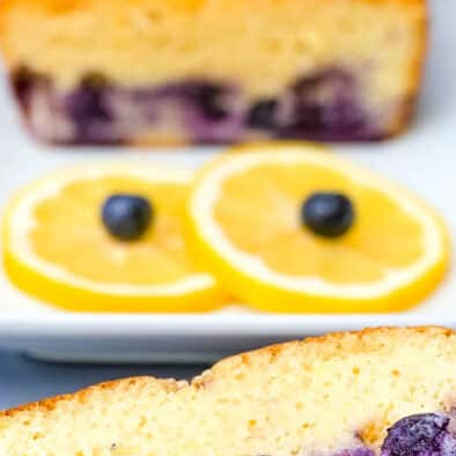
How long would the lemon slice @ (300, 256) be if I held it up to a ruler? Answer: 3 inches.
